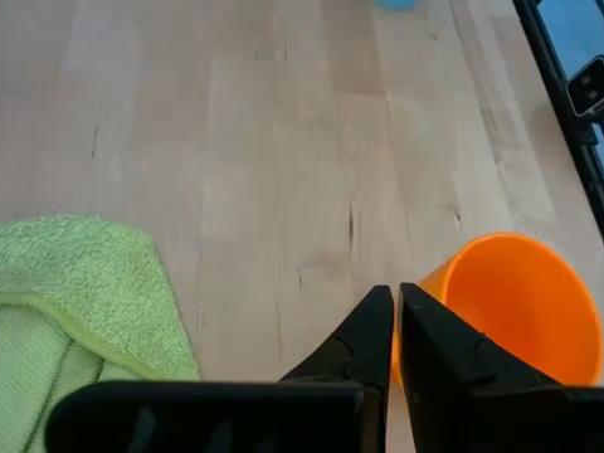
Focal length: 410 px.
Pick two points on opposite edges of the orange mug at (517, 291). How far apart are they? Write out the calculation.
Real size ≈ 8.7 cm
Opposite edges: (460, 249), (603, 355)
Size in pixels = √((603 - 460)² + (355 - 249)²) = 178 px
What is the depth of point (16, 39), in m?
0.264
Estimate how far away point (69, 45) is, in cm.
27.4
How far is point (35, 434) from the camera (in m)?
0.169
